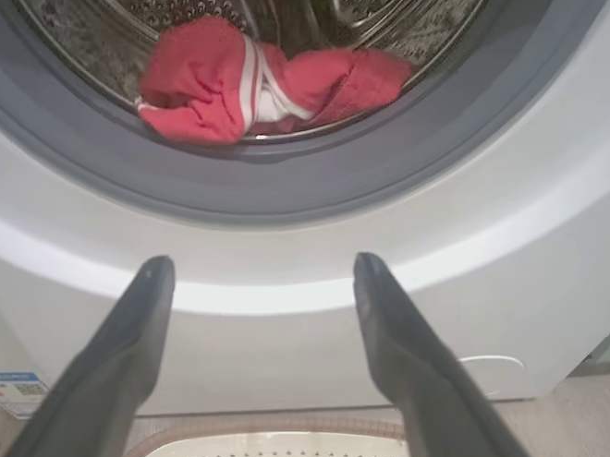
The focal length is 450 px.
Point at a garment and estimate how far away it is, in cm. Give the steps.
Location: (223, 86)
Opposite edges: (147, 69), (357, 112)
Size in the image = sqrt((357 - 147)**2 + (112 - 69)**2) = 214 px
Actual size ~ 16.2 cm
Distance from the camera = focal length * actual size / size in the image = 450 * 16.2 / 214 = 34.1 cm
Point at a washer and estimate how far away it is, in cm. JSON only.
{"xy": [542, 174], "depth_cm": 29.4}
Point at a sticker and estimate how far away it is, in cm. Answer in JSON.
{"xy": [13, 389], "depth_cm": 47.3}
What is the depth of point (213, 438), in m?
0.40
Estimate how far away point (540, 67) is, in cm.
24.0
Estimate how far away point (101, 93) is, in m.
0.33
